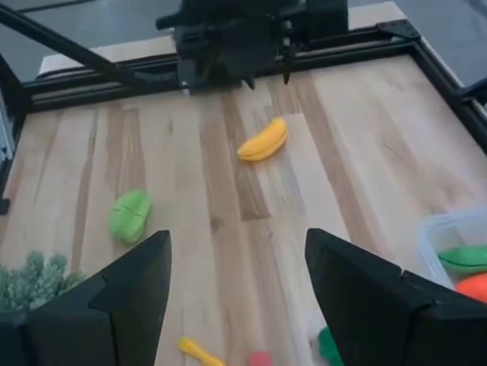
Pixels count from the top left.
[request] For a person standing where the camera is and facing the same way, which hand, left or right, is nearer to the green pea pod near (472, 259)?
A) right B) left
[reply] A
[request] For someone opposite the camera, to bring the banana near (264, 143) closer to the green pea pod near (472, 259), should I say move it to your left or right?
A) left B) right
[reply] A
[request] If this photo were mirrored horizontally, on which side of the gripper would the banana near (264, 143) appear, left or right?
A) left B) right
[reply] A
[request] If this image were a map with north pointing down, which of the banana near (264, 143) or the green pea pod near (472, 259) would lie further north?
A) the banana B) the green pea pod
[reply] B
